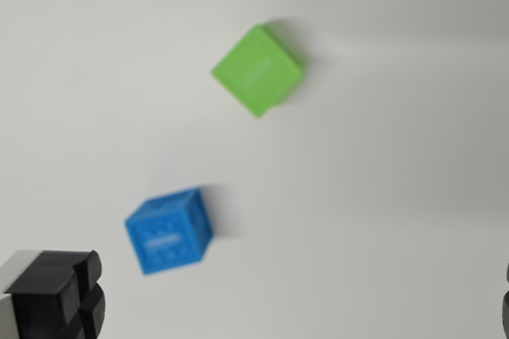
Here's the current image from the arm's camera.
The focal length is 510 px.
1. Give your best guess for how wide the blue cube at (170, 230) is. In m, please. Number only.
0.074
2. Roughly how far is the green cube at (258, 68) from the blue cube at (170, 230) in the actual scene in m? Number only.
0.160
